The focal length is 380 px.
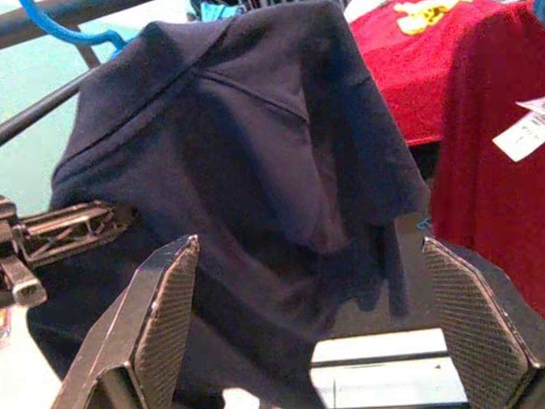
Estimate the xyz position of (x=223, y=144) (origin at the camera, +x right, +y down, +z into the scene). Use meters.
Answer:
(-0.032, -0.040, 0.251)

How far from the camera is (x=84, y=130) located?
0.212 metres

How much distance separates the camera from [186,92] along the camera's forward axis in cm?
22.7

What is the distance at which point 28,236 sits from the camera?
0.652 ft

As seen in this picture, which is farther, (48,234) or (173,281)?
(48,234)

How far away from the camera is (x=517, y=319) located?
0.242 ft

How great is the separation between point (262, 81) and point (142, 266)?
189 mm

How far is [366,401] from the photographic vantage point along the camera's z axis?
0.818 m

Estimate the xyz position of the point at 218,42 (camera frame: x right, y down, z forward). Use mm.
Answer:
(-33, -100, 232)

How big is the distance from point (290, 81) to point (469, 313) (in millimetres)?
213

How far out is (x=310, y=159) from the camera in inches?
11.36

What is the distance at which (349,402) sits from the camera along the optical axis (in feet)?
2.706

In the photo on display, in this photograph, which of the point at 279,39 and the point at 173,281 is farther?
the point at 279,39

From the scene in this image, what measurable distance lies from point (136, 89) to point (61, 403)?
0.608ft

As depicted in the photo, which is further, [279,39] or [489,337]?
[279,39]

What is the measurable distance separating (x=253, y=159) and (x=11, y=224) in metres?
0.142

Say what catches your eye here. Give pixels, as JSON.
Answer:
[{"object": "navy shirt", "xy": [245, 167]}]

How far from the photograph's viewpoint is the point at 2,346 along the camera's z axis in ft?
2.797
